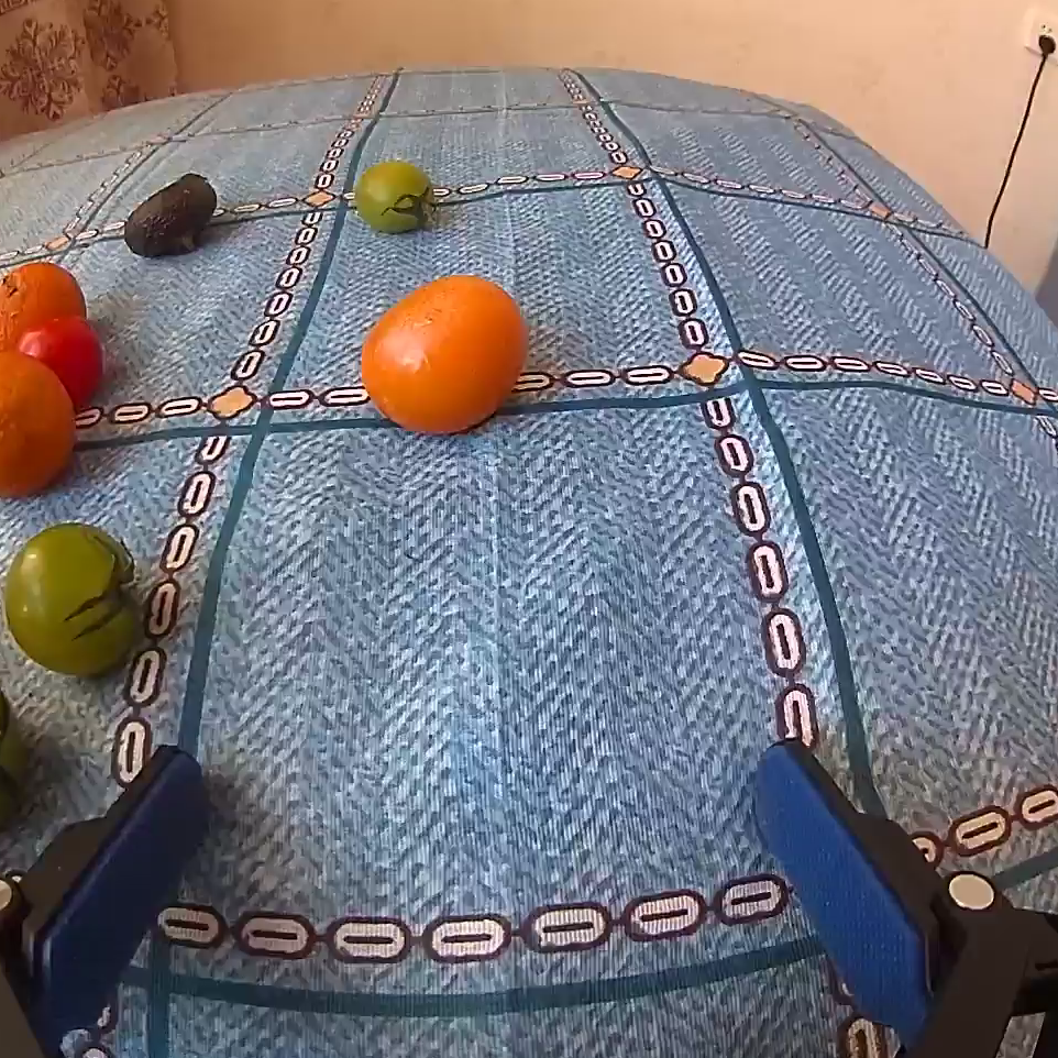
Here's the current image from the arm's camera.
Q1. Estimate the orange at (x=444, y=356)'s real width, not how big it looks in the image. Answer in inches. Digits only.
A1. 1.5

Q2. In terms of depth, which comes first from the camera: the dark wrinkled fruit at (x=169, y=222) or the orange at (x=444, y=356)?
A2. orange

